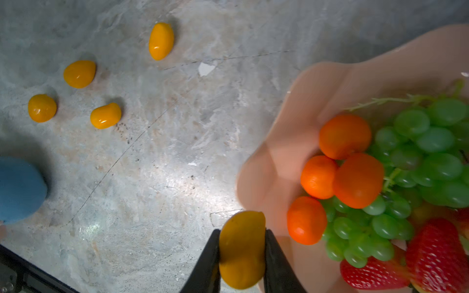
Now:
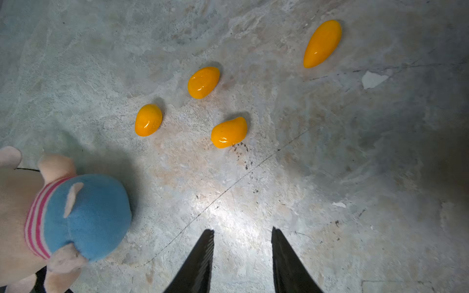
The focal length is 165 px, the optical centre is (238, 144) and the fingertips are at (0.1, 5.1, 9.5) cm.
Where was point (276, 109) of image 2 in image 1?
[143, 94]
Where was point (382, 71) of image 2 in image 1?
[211, 62]
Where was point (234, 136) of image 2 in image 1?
[110, 118]
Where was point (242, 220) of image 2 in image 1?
[131, 182]
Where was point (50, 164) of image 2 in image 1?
out of view
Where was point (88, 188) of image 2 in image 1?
out of view
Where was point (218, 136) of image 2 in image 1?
[96, 119]
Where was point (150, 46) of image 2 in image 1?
[34, 38]
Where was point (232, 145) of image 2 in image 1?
[114, 125]
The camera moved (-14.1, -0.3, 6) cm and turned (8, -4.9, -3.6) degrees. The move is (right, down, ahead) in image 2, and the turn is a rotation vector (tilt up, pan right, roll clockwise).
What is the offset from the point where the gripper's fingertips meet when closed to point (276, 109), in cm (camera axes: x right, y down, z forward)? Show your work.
Same point in image 1: (143, 94)
Lens distortion: small
Without the rotation = (143, 94) rotated by (-8, 4.9, 3.6) degrees = (166, 115)
Disparity in x = 166 − 276 = -110 px
Pixels from centre = 166 − 238 = -72 px
Depth = (focal length × move right − pixels from centre × move ahead) ÷ disparity = (165 × (-14.1) − (-72) × 6) ÷ (-110) = (-2326.5 − (-432)) ÷ (-110) = -1894.5 ÷ (-110) = 17.2 cm
Right of the camera ≈ 4.0 cm
Down from the camera ≈ -3.4 cm
Offset = (right, down, depth) − fingertips = (4.0, -3.4, 17.2) − (0.1, 5.1, 9.5) = (3.9, -8.5, 7.7) cm
If I closed now, would that point be between the fingertips? no
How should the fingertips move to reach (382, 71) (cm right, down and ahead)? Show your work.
Same point in image 1: (211, 62)
Lens distortion: small
Without the rotation = (211, 62) rotated by (-8, 4.9, 3.6) degrees = (231, 89)
Disparity in x = 231 − 382 = -151 px
Pixels from centre = 231 − 238 = -7 px
Depth = (focal length × move right − pixels from centre × move ahead) ÷ disparity = (165 × (-14.1) − (-7) × 6) ÷ (-151) = (-2326.5 − (-42)) ÷ (-151) = -2284.5 ÷ (-151) = 15.1 cm
Right of the camera ≈ 13.2 cm
Down from the camera ≈ -6.3 cm
Offset = (right, down, depth) − fingertips = (13.2, -6.3, 15.1) − (0.1, 5.1, 9.5) = (13.1, -11.4, 5.6) cm
If I closed now, would that point be between the fingertips? no
